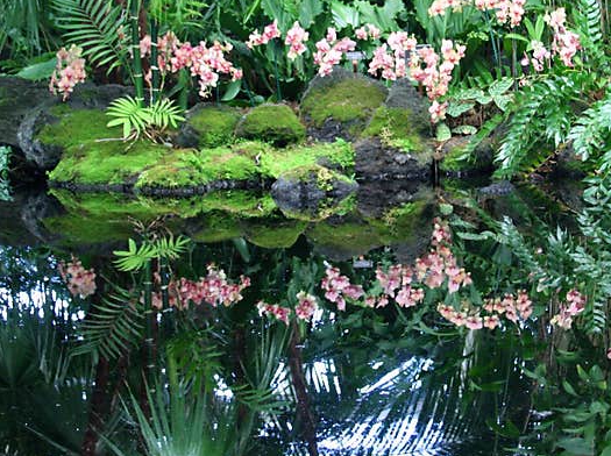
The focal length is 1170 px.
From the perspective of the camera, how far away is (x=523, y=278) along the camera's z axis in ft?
14.7

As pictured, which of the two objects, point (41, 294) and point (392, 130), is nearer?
point (41, 294)

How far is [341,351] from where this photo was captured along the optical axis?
3542mm

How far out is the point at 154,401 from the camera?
2.94 meters

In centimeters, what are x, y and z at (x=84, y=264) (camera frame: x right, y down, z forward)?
(-95, 16, 512)

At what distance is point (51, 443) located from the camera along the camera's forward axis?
8.59ft

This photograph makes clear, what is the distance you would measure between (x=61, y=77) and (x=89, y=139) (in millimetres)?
519

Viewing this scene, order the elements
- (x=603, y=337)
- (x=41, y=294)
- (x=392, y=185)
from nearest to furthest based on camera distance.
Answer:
(x=603, y=337) < (x=41, y=294) < (x=392, y=185)

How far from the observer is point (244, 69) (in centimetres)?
913

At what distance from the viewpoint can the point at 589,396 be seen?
9.53 feet

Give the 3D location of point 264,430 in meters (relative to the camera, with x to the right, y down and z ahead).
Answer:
(-0.09, 0.46, 2.71)

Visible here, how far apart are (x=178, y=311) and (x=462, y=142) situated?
4.57 metres

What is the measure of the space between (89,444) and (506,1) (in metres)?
6.02

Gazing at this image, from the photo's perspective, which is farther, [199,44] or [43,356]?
[199,44]

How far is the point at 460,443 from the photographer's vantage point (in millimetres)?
2587

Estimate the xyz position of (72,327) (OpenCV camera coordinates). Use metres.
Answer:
(-0.76, 0.32, 3.88)

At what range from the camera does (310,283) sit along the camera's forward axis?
4.65m

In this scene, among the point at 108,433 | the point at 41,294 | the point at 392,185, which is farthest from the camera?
the point at 392,185

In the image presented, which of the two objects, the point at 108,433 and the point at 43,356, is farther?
the point at 43,356

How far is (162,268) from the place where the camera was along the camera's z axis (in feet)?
16.3

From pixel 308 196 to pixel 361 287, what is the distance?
291 cm

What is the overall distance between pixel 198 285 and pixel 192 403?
5.50 ft

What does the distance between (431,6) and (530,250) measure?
3.93m
